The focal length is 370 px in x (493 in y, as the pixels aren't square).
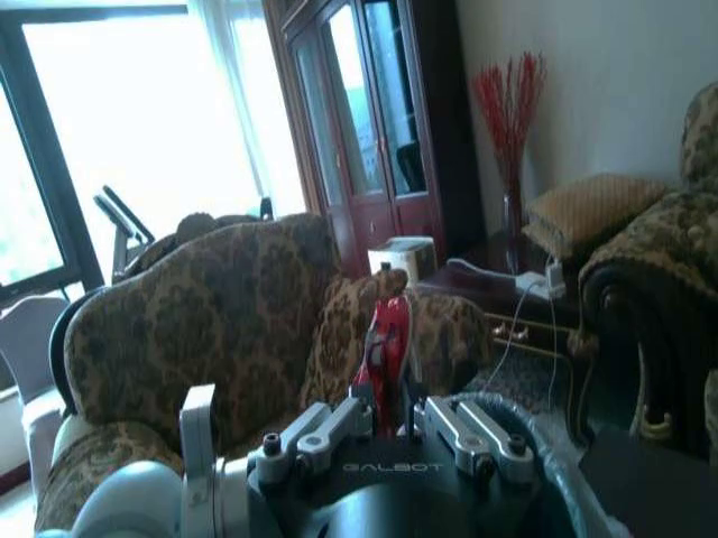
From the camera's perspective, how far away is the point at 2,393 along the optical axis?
2.76m

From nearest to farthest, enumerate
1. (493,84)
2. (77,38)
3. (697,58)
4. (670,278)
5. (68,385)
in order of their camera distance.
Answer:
(670,278)
(68,385)
(697,58)
(493,84)
(77,38)

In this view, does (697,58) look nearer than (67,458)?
No

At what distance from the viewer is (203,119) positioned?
332.0 centimetres

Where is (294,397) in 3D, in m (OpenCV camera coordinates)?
(-0.268, 0.356, 1.423)

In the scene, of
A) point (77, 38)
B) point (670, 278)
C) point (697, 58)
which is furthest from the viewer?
point (77, 38)

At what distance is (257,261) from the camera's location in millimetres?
1430

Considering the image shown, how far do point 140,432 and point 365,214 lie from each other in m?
2.18

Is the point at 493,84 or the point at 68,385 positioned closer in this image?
the point at 68,385

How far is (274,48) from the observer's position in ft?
11.12

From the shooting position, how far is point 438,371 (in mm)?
1107

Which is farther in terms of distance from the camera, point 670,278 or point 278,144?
point 278,144

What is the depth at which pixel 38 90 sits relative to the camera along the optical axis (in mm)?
2729

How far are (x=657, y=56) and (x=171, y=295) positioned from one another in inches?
86.32

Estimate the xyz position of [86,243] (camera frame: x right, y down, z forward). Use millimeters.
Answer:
(-2268, -195, 2974)

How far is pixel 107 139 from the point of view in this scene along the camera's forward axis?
2.96 m

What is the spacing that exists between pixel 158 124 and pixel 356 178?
1.75 m

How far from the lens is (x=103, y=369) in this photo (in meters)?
1.17

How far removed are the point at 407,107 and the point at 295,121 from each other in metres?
1.49

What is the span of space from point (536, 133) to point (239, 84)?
2535mm

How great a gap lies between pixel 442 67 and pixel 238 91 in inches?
76.61

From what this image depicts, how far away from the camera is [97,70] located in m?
2.89

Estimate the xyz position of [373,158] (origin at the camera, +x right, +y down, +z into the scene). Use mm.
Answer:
(74, -667, 2780)
